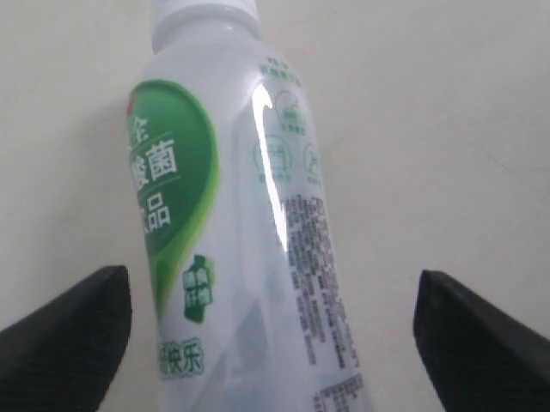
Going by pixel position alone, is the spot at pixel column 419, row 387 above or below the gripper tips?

below

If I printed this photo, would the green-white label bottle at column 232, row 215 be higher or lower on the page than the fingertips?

higher

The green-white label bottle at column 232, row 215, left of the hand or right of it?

left

